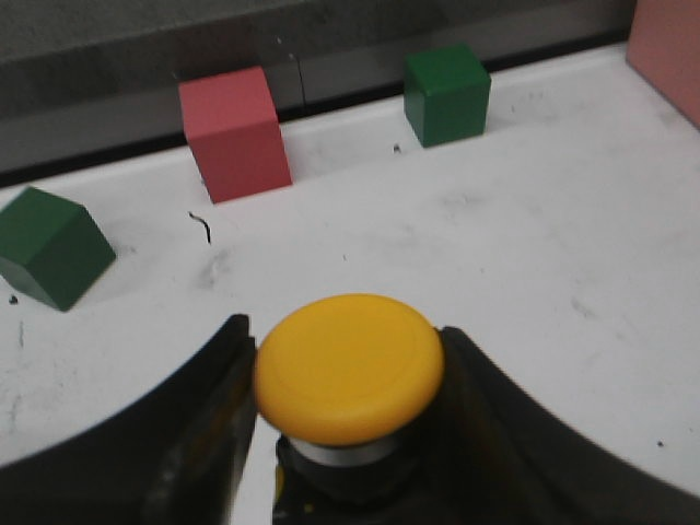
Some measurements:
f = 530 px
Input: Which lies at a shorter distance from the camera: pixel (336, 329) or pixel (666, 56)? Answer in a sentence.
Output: Comparing how far pixel (336, 329) and pixel (666, 56) are from the camera, the nearer is pixel (336, 329).
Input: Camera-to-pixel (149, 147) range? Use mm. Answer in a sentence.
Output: The estimated depth of pixel (149, 147) from the camera is 429 mm.
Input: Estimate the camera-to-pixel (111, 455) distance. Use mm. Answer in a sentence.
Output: Pixel (111, 455) lies at roughly 66 mm from the camera.
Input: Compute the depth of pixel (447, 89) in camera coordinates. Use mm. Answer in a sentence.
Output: Measured from the camera, pixel (447, 89) is 386 mm away.
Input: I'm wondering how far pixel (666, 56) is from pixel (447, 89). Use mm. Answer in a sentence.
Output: The distance from pixel (447, 89) to pixel (666, 56) is 175 mm.
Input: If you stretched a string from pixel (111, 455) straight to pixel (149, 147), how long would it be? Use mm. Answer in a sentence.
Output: Measured point to point, pixel (111, 455) and pixel (149, 147) are 398 mm apart.
